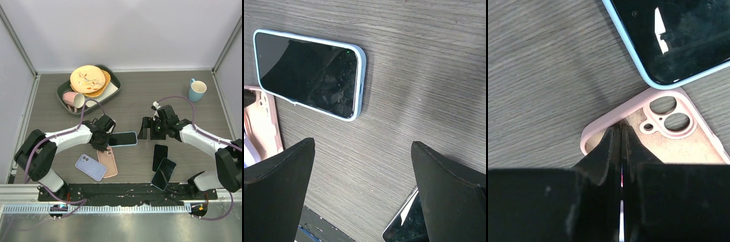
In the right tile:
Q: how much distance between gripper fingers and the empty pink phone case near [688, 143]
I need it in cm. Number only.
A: 5.0
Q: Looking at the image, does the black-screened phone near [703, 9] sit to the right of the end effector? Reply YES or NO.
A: YES
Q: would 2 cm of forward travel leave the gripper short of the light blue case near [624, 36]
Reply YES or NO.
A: NO
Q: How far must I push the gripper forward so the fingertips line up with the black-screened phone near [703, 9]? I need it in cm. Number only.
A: 1.5
